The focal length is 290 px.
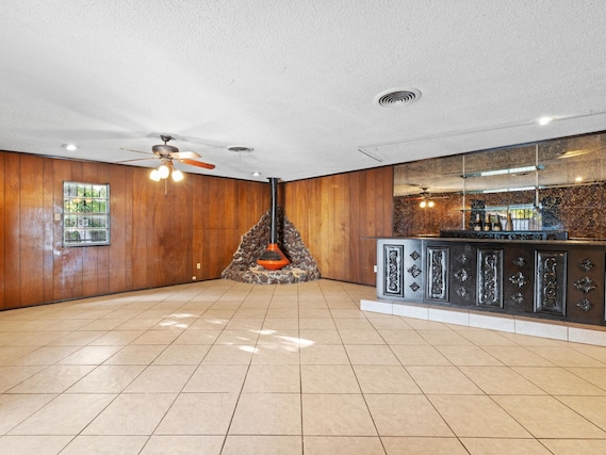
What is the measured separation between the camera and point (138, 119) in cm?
307

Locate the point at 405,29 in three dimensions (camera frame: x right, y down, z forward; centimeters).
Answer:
(62, -121, 179)

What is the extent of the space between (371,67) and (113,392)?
313 centimetres

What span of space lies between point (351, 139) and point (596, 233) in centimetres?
330

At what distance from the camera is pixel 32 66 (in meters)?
2.03

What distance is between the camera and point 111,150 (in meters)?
4.34

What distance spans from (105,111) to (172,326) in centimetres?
256

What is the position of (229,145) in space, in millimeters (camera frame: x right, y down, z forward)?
(-1091, -1203, 4150)

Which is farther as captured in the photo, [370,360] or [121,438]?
[370,360]

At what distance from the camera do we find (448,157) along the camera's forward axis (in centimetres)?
495

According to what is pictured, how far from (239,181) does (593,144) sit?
20.3ft

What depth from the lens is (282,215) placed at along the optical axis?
761cm

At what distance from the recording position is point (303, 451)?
159 cm

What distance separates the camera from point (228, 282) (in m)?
6.36

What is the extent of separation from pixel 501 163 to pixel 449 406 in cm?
383

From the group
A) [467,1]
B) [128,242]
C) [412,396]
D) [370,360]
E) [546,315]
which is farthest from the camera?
[128,242]

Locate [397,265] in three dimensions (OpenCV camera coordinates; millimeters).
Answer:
(1398, 572, 4363)

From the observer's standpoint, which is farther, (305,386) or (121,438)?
(305,386)

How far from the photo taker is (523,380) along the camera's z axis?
2395 mm

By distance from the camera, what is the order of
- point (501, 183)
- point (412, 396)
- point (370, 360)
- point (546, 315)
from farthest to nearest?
point (501, 183) → point (546, 315) → point (370, 360) → point (412, 396)

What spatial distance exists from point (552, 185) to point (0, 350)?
22.5 feet

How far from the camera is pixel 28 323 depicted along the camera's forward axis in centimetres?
358

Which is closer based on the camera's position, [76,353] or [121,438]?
[121,438]
